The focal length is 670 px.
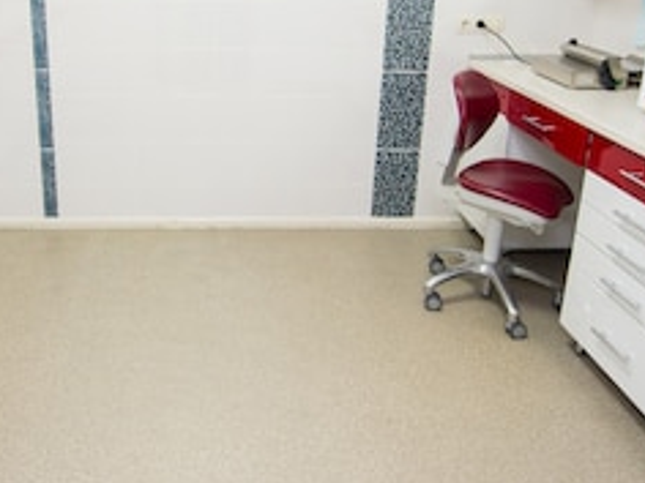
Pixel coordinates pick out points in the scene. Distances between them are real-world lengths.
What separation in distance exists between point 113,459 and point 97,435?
12cm

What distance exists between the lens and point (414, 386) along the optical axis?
8.31 ft

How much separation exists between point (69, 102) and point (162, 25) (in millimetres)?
608

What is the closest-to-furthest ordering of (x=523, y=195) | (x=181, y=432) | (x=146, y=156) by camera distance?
(x=181, y=432), (x=523, y=195), (x=146, y=156)

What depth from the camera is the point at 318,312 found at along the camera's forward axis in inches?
114

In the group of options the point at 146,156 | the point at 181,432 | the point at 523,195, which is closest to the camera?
the point at 181,432

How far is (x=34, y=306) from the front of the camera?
2729 mm

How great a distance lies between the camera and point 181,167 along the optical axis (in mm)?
3363

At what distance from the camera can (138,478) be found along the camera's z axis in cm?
202

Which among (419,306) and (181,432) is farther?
(419,306)

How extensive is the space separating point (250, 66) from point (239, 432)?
1757 millimetres

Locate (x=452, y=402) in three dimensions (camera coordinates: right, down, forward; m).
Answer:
(0.40, 0.51, 2.47)

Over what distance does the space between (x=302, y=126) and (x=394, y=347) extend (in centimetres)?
124

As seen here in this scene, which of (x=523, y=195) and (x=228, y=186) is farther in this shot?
(x=228, y=186)

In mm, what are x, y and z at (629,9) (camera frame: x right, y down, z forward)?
(1369, -1083, 3141)

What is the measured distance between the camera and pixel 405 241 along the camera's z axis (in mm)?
3566

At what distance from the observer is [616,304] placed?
95.7 inches

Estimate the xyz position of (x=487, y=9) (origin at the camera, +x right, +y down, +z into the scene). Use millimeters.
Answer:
(783, -1152, 3264)

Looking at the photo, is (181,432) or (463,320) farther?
(463,320)

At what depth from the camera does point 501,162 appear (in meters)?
3.02

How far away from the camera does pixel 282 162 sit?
3.44 meters

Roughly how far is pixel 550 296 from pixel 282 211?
1.31m

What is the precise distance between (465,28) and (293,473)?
223cm
